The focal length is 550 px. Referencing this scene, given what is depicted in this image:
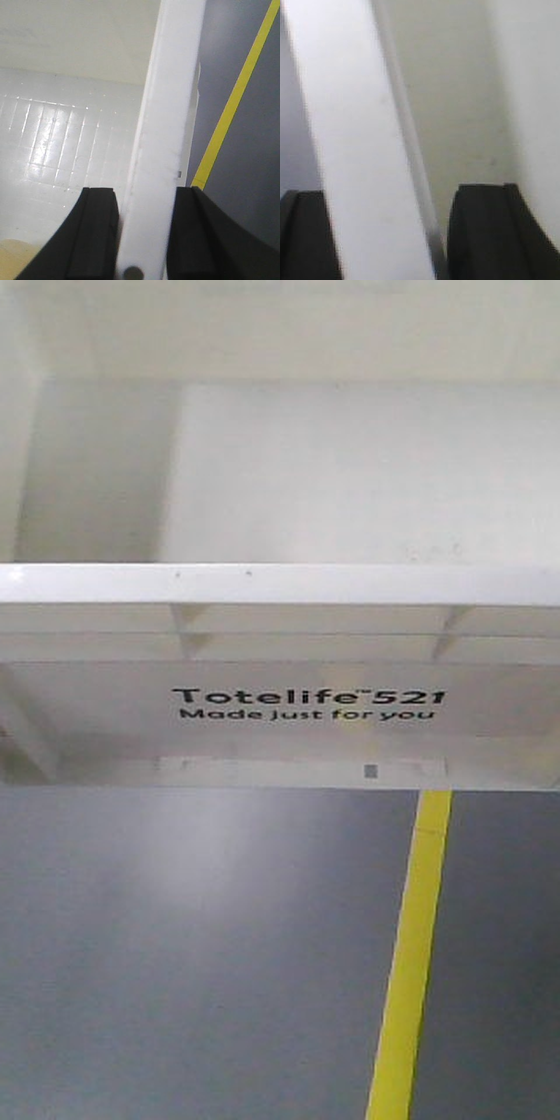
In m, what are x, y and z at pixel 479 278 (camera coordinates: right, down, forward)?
(0.009, 0.020, 0.085)

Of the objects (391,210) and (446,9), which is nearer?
(391,210)

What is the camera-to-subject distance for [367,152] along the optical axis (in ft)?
0.279

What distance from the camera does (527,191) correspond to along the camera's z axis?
31.4 cm

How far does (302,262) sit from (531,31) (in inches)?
10.03

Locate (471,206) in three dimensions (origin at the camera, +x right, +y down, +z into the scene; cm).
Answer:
(0.9, 1.2, 10.3)

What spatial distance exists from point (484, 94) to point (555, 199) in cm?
7.1

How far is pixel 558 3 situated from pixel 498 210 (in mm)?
245

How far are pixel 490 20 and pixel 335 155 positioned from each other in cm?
24.8

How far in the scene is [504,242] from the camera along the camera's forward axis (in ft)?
0.308

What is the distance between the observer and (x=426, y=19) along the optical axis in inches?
12.46

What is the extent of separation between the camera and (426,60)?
0.317m

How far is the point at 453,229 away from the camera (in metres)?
0.106

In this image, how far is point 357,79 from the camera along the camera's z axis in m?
0.085

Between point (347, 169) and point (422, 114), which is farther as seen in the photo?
point (422, 114)

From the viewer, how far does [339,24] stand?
3.32 inches

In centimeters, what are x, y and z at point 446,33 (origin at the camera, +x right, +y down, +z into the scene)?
(1.6, -6.2, 31.7)

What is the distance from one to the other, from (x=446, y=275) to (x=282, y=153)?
1.050 meters

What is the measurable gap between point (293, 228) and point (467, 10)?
0.242 m

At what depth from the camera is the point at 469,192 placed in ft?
0.351
